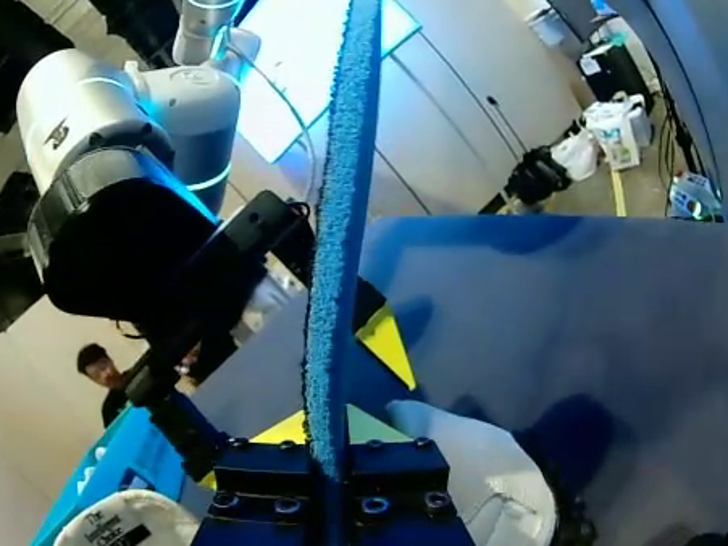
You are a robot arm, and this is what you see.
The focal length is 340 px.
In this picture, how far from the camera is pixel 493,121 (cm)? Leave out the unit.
207.5
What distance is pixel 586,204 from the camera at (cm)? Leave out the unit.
156.7
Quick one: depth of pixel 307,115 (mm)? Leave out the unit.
1523
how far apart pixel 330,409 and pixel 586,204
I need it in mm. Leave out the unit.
1986
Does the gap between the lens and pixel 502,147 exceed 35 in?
yes
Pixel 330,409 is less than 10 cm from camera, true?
yes
